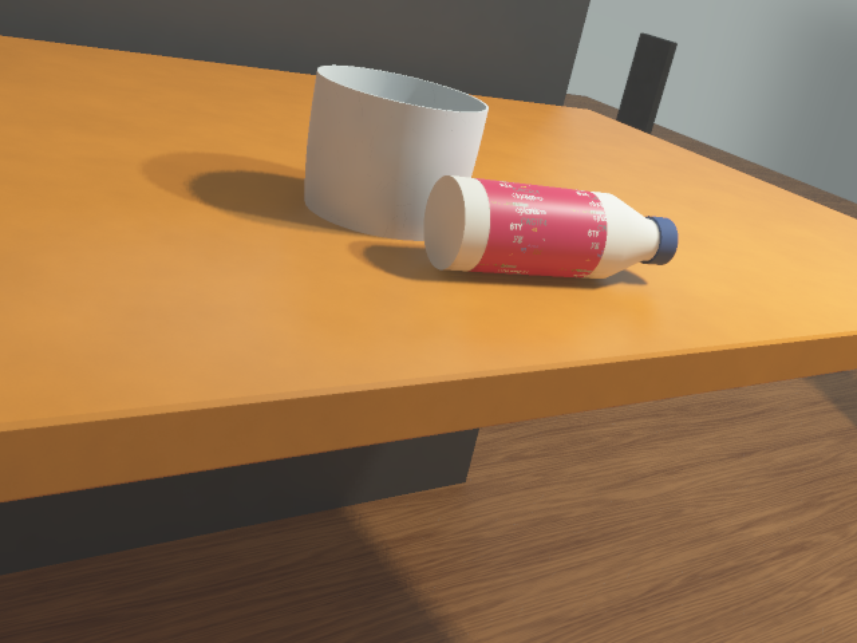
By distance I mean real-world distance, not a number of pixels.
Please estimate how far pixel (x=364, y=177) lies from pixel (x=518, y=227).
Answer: 10 cm
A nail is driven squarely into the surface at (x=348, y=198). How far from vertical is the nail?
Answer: 84 deg
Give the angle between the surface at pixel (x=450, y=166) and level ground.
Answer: 88 deg
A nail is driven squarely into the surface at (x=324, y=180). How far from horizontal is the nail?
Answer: 6 deg
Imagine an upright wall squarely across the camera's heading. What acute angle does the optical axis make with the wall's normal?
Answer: 22 deg
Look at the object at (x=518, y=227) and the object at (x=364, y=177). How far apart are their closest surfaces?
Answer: 1 cm
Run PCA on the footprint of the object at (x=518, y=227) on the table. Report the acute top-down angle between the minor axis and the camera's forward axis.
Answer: 23 deg
